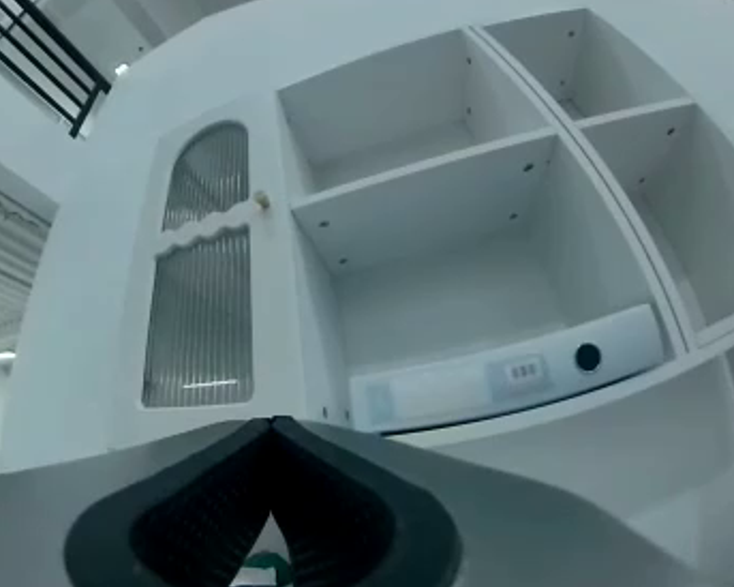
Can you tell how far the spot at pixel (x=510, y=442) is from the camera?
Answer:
51.2cm
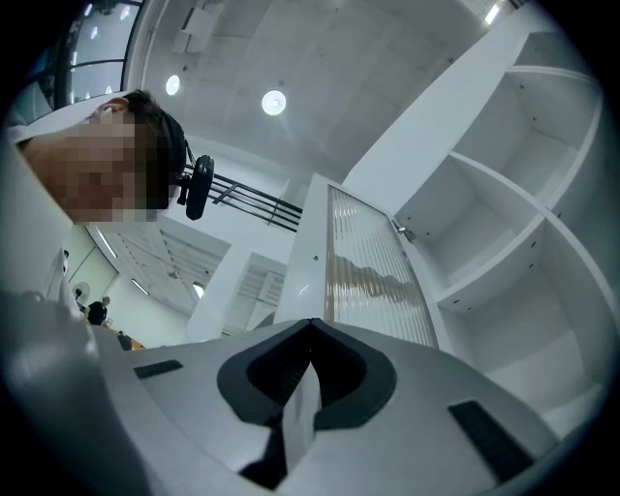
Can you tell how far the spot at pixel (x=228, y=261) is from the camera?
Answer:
119.4cm
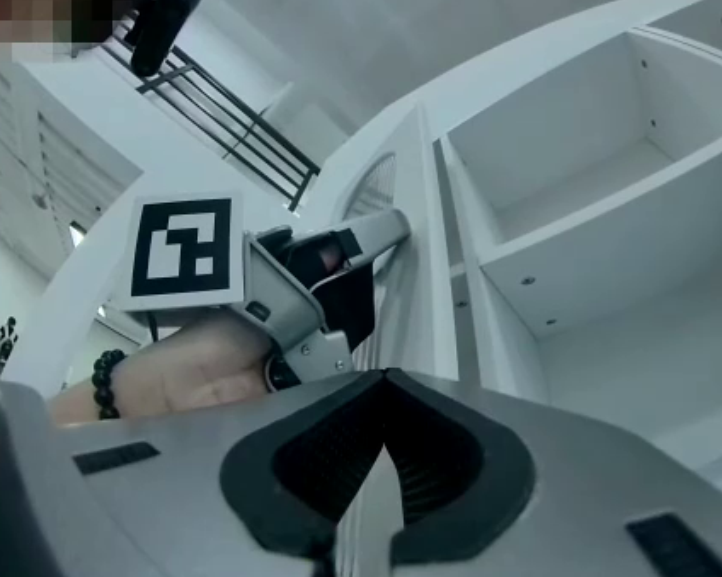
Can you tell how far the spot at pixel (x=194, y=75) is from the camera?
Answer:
162.7cm
